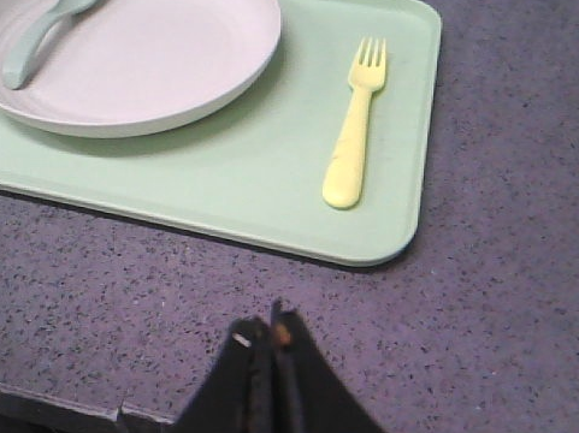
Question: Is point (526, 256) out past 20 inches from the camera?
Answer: no

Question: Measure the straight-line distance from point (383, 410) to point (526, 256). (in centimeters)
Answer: About 12 centimeters apart.

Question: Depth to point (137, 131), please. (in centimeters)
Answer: I'd say 35 centimeters.

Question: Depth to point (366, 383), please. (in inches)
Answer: 11 inches.

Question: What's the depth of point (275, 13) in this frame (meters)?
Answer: Point (275, 13) sits about 0.42 meters away.

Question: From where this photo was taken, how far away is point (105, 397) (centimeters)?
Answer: 27 centimeters from the camera.

